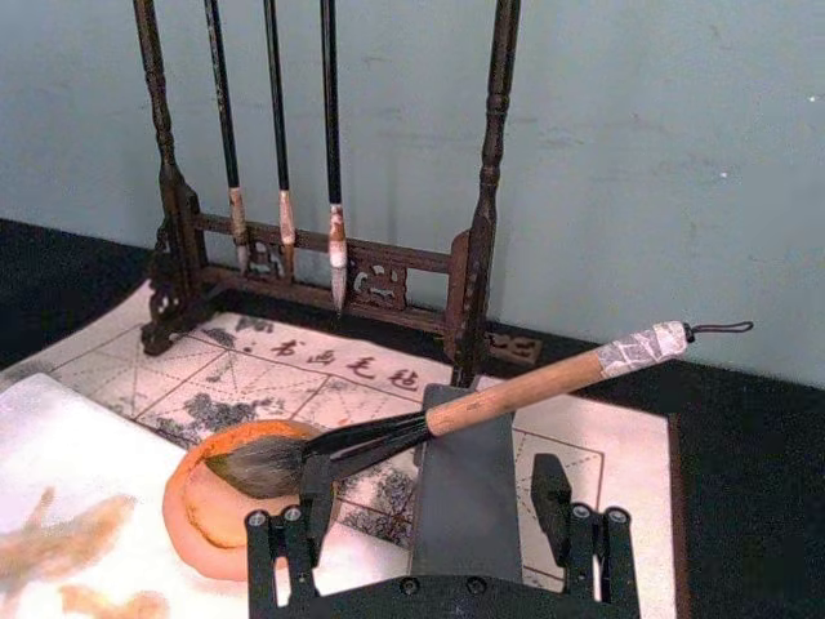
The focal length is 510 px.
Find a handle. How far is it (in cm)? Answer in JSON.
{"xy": [651, 347], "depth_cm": 19.3}
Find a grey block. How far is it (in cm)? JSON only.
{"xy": [465, 521], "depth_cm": 21.2}
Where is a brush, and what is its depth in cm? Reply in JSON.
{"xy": [264, 467], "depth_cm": 26.3}
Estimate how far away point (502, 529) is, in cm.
21.0
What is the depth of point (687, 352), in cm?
42.6
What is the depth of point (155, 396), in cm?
36.7
